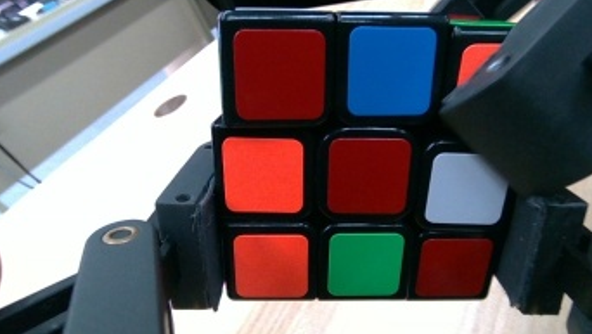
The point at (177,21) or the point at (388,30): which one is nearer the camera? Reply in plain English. The point at (388,30), I think.
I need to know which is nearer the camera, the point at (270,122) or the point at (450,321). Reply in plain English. Looks like the point at (270,122).
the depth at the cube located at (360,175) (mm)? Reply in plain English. Around 78mm.
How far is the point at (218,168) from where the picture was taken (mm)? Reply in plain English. Around 80mm.
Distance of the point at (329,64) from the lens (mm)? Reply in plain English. The depth is 70mm.
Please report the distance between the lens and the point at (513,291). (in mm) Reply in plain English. 79mm from the camera.
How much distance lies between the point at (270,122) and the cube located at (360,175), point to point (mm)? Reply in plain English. Close to 22mm.
